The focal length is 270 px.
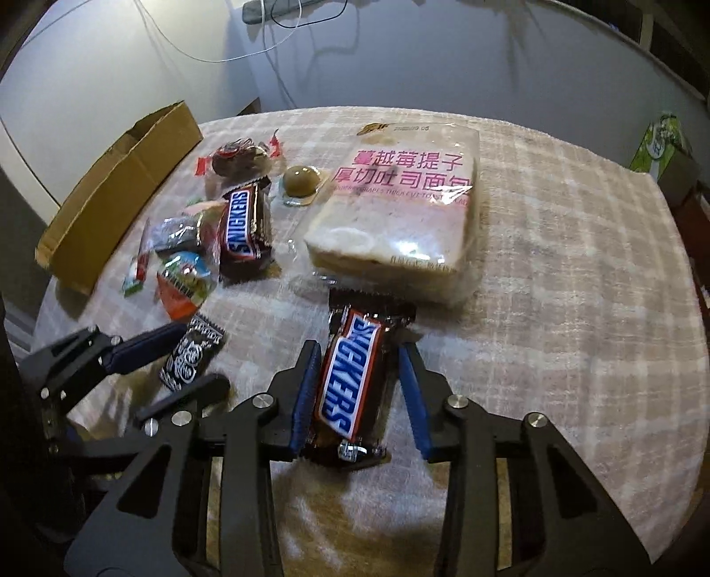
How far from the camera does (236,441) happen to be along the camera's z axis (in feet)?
0.192

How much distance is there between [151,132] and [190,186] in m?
0.091

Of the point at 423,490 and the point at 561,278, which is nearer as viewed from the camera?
the point at 423,490

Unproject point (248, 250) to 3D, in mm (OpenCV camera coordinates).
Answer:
(-67, -19, 158)

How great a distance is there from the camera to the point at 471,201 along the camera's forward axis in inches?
4.86

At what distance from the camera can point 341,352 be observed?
0.111 metres

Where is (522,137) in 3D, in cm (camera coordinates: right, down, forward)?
(16.3, -14.1, 20.6)

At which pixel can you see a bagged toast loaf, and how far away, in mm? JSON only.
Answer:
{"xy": [396, 218], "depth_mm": 128}

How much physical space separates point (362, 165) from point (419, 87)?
589 mm

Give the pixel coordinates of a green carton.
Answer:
(662,142)

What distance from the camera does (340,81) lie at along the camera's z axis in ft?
1.908

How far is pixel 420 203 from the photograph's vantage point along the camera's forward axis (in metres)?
0.128

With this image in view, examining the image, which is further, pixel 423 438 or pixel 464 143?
pixel 464 143

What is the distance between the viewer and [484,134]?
0.212m

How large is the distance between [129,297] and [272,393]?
0.181 m

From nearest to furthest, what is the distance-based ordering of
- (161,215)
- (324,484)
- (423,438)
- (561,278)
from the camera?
1. (423,438)
2. (324,484)
3. (561,278)
4. (161,215)

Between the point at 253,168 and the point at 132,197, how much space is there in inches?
5.93

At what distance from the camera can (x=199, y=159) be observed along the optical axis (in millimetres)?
221

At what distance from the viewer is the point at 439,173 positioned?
0.428 ft
